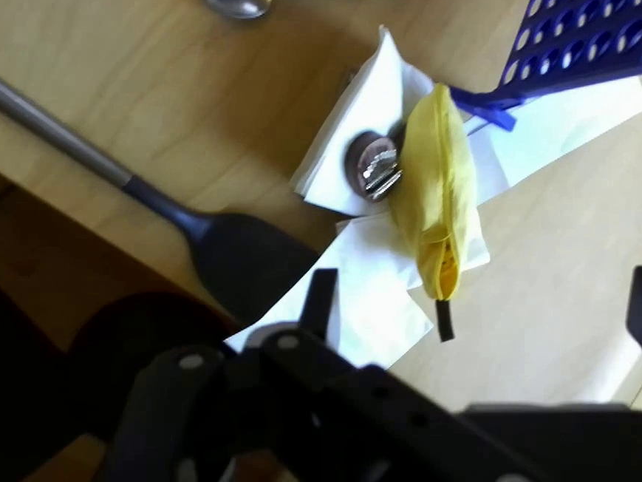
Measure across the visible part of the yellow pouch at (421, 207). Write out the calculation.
Actual size ≈ 8.1 cm
Endpoints: (389, 202), (471, 217)
Size in pixels = sqrt((471 - 389)^2 + (217 - 202)^2) = 83 px
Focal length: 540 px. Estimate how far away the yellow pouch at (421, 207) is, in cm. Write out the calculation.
Depth = focal length * actual size / size in pixels = 540 * 8.1 / 83 = 52.7 cm
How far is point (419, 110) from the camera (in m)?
0.531
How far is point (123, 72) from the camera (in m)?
0.482
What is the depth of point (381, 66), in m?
0.470
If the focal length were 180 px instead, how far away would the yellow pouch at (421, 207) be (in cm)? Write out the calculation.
Depth = focal length * actual size / size in pixels = 180 * 8.1 / 83 = 17.6 cm
